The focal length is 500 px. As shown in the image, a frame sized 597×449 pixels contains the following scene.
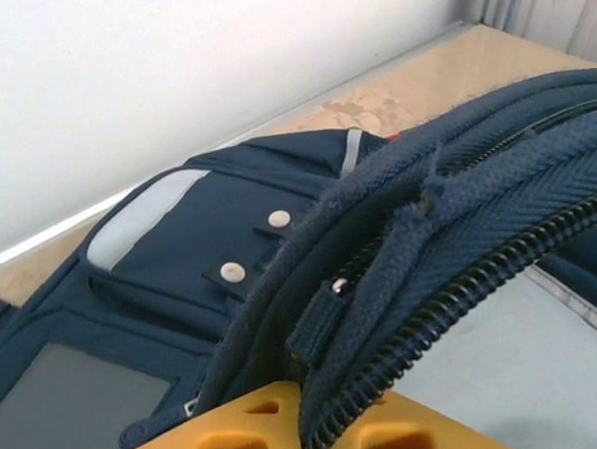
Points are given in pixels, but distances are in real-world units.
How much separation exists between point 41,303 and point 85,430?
0.336ft

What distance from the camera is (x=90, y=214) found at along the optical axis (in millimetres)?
434

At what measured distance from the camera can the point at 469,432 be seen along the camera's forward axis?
0.228 ft

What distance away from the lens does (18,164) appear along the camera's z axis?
1.360 feet

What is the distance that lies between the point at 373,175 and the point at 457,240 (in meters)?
0.018

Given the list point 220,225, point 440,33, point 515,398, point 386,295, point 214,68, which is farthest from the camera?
point 440,33

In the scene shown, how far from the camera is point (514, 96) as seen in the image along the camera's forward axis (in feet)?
0.285

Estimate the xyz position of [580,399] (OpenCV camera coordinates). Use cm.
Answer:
(15.1, 9.4, 26.4)

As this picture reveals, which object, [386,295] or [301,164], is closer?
[386,295]

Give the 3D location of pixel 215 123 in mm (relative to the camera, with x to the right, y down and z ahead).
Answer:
(-91, -111, 557)

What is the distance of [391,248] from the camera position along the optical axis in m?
0.069

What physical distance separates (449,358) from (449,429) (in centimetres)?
23.4

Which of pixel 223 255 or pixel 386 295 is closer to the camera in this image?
pixel 386 295

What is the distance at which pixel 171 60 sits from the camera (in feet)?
1.546

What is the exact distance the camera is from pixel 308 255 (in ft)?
0.268

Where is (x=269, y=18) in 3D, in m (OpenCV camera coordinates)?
(-0.031, -0.219, 0.534)

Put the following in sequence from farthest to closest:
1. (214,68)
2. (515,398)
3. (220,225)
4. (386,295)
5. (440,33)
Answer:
(440,33) > (214,68) > (220,225) > (515,398) > (386,295)

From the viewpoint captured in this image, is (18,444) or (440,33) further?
(440,33)

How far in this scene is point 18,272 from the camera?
1.255 feet

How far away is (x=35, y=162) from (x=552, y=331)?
1.348 feet

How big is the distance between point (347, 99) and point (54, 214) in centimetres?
33.4

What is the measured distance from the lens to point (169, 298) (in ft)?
1.073

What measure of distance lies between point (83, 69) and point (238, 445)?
0.411m
